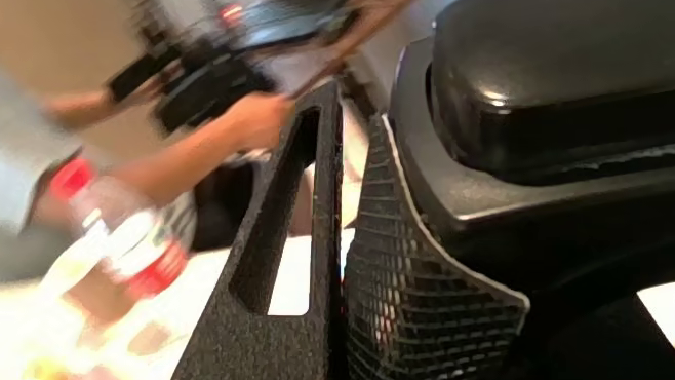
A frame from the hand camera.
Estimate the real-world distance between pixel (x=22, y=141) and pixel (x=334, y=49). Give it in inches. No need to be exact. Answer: 21
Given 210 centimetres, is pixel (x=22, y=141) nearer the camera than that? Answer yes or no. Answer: Yes.
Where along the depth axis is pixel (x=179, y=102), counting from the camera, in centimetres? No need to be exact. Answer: 115
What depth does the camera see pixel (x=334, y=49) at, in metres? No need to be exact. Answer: 1.20
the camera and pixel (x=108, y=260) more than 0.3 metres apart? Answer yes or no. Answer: Yes.
